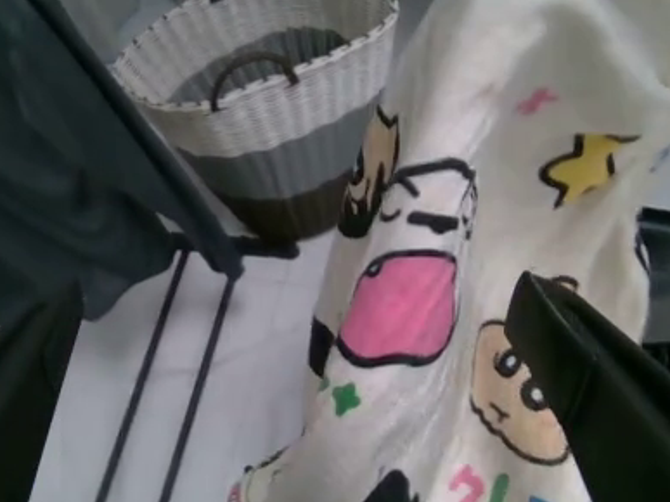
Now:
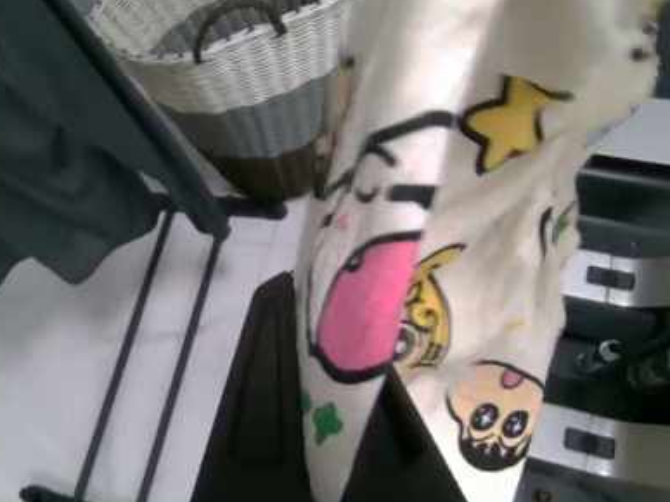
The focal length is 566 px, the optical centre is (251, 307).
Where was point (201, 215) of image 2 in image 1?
[215, 254]
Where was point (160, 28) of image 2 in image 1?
[178, 78]
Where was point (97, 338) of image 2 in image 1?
[112, 373]
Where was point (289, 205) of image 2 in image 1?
[302, 244]
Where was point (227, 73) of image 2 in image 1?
[243, 120]
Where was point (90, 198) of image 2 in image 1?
[110, 237]
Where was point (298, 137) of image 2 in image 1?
[311, 180]
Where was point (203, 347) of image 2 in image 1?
[216, 383]
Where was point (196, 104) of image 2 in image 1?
[212, 149]
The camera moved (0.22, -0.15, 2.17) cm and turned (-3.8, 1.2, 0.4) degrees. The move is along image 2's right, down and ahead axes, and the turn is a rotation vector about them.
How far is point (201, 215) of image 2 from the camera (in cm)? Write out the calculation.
Same point in image 1: (215, 254)
Lens distortion: small
Without the rotation = (215, 254) rotated by (3.8, -1.2, -0.4) degrees = (202, 216)
Disparity in x = 202 - 201 = 1 px, too small to triangulate
Estimated depth ≈ 92.1 cm
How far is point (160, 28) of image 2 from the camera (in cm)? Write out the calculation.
Same point in image 1: (178, 78)
Lens distortion: small
Without the rotation = (178, 78) rotated by (3.8, -1.2, -0.4) degrees = (162, 33)
Disparity in y = 33 - 28 = 5 px, too small to triangulate
Estimated depth ≈ 114.4 cm
